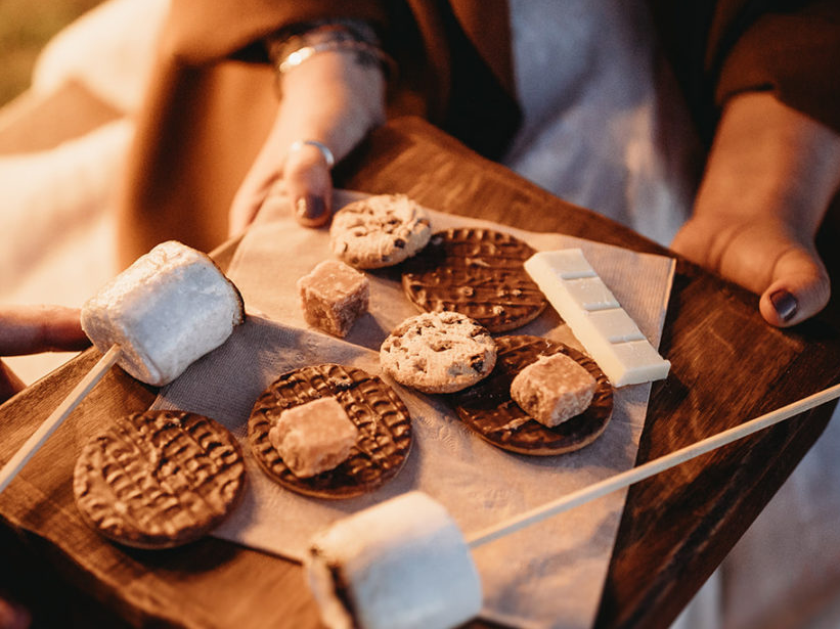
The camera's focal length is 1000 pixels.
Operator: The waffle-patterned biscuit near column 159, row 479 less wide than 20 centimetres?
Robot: yes
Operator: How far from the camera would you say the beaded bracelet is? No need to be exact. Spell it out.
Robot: fifty-six centimetres
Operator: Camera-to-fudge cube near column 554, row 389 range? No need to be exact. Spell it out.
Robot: thirty-eight centimetres
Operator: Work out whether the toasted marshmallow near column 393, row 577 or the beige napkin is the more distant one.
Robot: the beige napkin
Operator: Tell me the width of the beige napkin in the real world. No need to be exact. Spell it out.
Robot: fifteen centimetres
